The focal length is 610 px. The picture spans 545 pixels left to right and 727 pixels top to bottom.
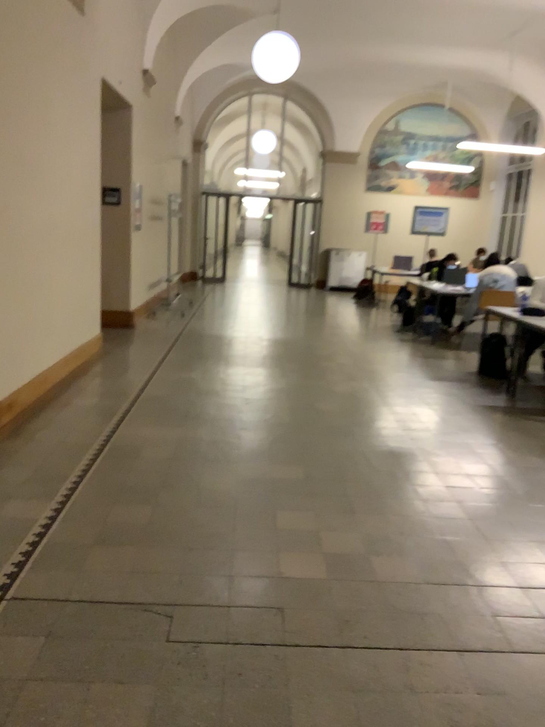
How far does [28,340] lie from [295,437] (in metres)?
1.90

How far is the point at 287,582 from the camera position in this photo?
2.40 m

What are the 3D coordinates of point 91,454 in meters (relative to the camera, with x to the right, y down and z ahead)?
(-1.04, 0.57, 3.49)

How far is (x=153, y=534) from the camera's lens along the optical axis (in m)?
2.69

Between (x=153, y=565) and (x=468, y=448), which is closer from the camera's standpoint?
(x=153, y=565)

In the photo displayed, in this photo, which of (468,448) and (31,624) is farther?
(468,448)

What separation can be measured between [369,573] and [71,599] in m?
1.16

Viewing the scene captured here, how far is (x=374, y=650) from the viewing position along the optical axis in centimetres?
204

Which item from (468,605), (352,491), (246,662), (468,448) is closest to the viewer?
(246,662)

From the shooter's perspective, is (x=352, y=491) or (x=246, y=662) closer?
(x=246, y=662)

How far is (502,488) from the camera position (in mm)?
3445

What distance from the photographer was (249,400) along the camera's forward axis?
15.6 ft

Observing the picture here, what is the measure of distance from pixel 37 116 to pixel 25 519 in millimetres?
2608

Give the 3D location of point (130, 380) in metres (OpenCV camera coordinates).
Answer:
(-1.16, 0.21, 5.00)

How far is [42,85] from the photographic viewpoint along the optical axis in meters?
4.01

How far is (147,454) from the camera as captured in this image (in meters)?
3.57

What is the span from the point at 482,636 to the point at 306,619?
2.04ft

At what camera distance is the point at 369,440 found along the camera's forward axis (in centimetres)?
409

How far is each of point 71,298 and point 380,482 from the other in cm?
289

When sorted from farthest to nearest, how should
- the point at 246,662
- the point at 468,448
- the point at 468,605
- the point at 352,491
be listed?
1. the point at 468,448
2. the point at 352,491
3. the point at 468,605
4. the point at 246,662

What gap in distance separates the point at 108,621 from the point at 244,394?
287 centimetres

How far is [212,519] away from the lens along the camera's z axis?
286 cm

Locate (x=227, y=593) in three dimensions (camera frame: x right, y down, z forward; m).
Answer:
(-0.17, 0.90, 2.30)
